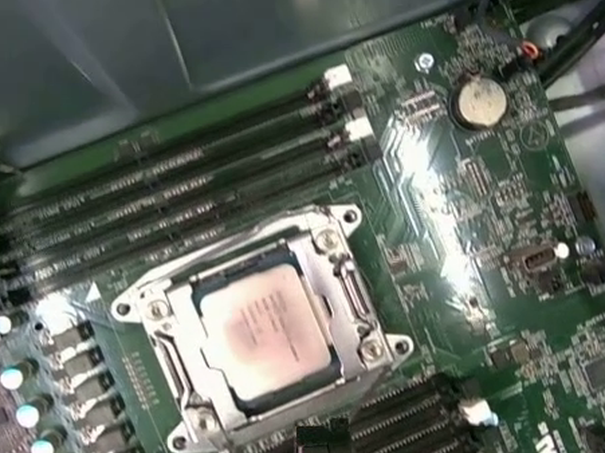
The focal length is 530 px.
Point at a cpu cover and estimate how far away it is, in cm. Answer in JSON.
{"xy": [330, 280], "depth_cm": 20.4}
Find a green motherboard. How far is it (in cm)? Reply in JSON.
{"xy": [498, 248], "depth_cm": 21.7}
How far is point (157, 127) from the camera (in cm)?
20.5
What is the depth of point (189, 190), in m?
0.203
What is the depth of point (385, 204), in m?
0.213
